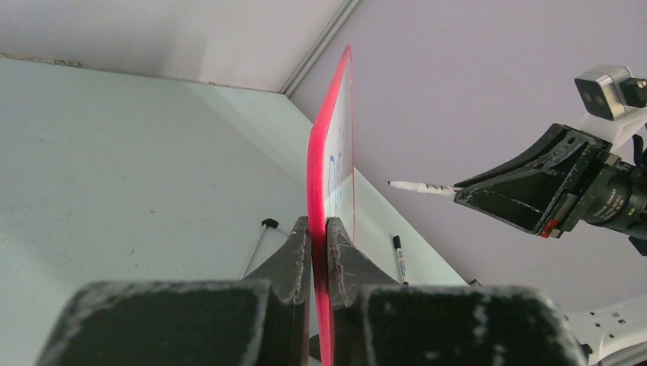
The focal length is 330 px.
how far past the surface at (154, 177) is the surface at (418, 18), depth-wise
Answer:
~0.370m
Guess how far the surface at (568, 27) is from the lens.
Answer:
~0.659m
distance from the surface at (387, 316) to the surface at (38, 252)?
Answer:
~0.337m
Work out how far the surface at (387, 316) is from the camera's viewpoint.
Answer:
~0.033m
By what amount is the surface at (137, 214) deeper than the surface at (38, 252)?
Answer:
~0.085m
Compute the depth of the surface at (425, 198) in camera coordinates.
Answer:
~0.837m
